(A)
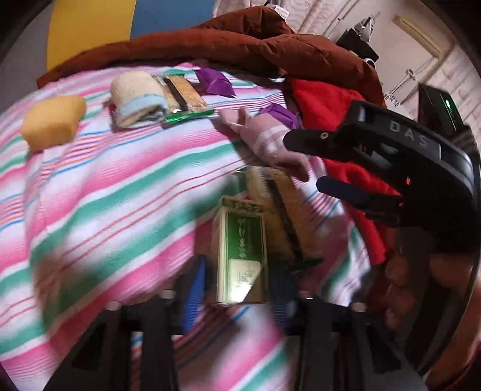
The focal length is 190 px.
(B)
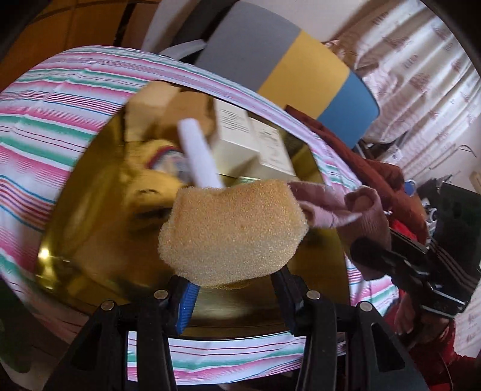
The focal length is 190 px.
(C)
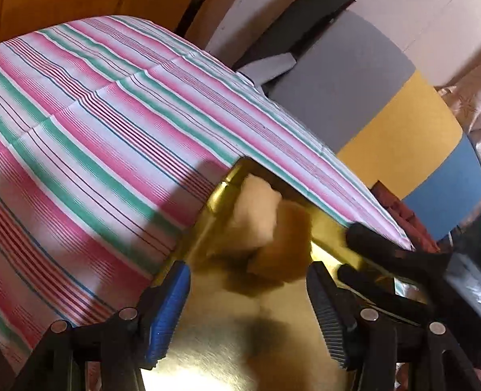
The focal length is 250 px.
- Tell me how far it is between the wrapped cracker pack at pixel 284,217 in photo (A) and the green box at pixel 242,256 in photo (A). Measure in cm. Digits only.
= 5.6
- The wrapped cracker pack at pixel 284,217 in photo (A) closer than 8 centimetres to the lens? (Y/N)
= N
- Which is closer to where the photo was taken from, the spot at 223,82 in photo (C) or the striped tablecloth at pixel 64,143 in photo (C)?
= striped tablecloth at pixel 64,143 in photo (C)
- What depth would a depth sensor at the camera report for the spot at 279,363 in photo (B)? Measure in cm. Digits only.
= 14.9
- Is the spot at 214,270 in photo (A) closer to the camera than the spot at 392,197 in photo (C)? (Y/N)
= Y
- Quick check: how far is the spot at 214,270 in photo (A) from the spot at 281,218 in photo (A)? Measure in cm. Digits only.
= 6.7
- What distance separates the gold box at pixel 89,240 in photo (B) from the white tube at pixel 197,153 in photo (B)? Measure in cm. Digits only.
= 11.8
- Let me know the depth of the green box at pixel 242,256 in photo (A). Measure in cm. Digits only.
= 10.5
